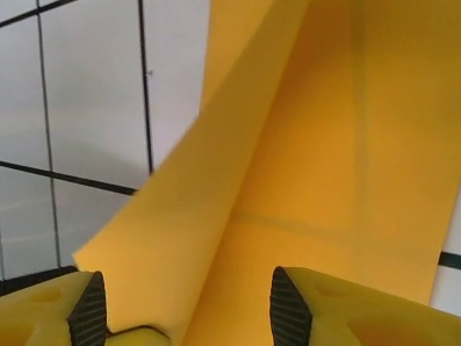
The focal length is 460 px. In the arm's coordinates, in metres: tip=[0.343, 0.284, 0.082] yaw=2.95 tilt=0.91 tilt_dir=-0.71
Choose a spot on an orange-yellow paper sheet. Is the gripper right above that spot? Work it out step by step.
Orange-yellow paper sheet: pixel (322, 155)
Where the gripper would land: (356, 227)
Gap right in the picture ≈ -0.011 m
Gap up in the picture ≈ 0.020 m
Picture right, in the arm's axes = (cos(yaw), sin(yaw)) = (cos(2.95), sin(2.95)) = (-0.982, 0.190)
Picture up, in the arm's axes = (-sin(yaw), cos(yaw)) = (-0.190, -0.982)
Move = gap right · picture right + gap up · picture up = -0.011 · (-0.982, 0.190) + 0.020 · (-0.190, -0.982) = (0.007, -0.022) m
Target = tip + move = (0.343, 0.284) + (0.007, -0.022) = (0.350, 0.262) m
Distance to move = √(0.007² + (-0.022)²) = 0.023 m
Lined up (within 0.02 m)? 0.023 ≥ 0.02, so no
